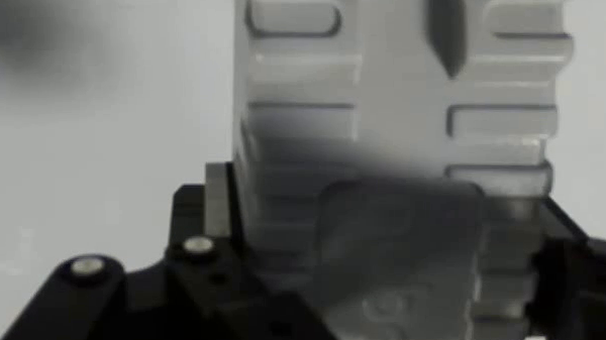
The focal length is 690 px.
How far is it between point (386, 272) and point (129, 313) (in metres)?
0.050

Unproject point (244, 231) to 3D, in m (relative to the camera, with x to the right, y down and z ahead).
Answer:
(-0.011, 0.012, 0.134)

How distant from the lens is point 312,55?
0.397 ft

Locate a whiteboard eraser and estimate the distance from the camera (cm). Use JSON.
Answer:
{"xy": [405, 30], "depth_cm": 12.4}

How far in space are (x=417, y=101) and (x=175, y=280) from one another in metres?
0.053

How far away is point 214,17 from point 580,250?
11.52 inches

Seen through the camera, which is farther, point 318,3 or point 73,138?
point 73,138

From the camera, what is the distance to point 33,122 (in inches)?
14.35

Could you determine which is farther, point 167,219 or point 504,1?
point 167,219

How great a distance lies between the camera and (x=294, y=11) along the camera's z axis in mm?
119

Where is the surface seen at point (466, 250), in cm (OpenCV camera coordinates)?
(3.0, 1.5, 13.7)

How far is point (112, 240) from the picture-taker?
0.375 metres

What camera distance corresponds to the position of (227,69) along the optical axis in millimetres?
393

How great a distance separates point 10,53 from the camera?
362 millimetres

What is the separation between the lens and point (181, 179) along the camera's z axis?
38.5cm

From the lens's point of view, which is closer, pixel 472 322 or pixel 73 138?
pixel 472 322

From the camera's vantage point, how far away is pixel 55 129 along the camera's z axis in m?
0.367
